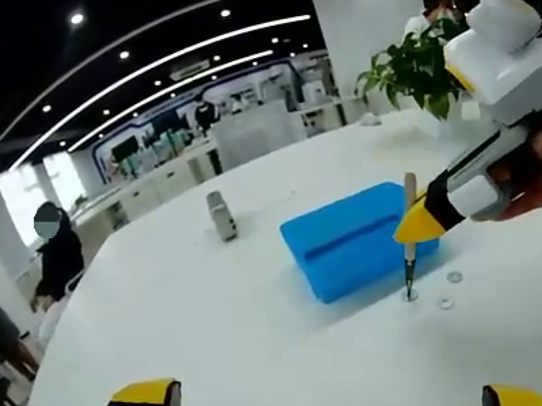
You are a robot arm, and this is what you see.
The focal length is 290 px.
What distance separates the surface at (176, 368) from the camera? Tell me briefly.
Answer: Somewhere near 277 millimeters.
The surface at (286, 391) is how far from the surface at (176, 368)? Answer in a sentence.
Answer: My estimate is 146 millimeters.
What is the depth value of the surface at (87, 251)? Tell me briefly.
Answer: Estimated at 2637 millimeters.
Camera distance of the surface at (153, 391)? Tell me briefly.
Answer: 84 millimeters, roughly.
